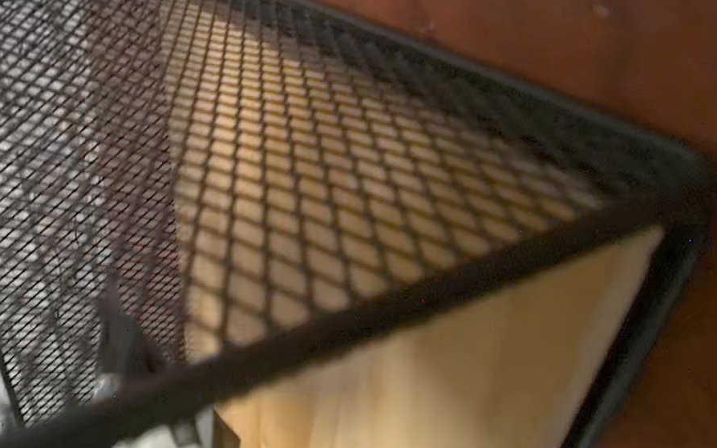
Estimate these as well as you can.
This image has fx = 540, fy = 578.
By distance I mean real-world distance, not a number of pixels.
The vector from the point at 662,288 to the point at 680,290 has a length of 2 mm.
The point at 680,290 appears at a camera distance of 84 mm.
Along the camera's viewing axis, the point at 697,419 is 87 mm out.
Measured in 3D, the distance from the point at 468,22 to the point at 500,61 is 9 mm.
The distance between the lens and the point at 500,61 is 97 mm.
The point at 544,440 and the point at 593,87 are 54 mm apart.
